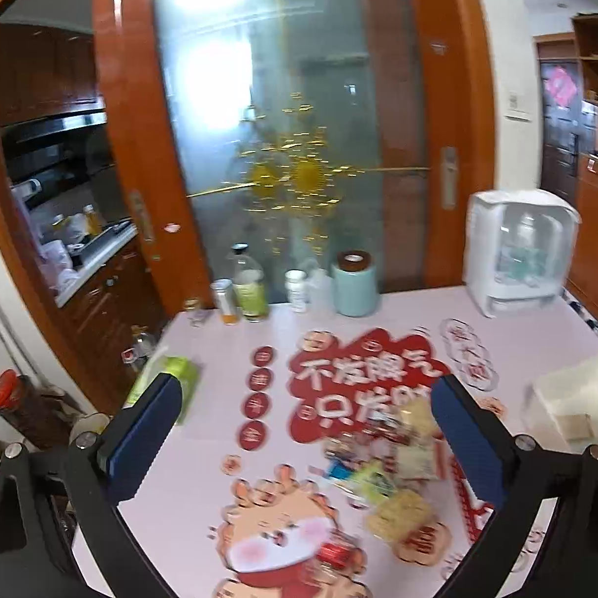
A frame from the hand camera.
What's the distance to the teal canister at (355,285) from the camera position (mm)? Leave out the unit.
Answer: 674
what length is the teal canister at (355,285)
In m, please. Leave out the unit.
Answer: 0.157
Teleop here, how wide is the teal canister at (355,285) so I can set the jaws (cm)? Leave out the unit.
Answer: 10.0
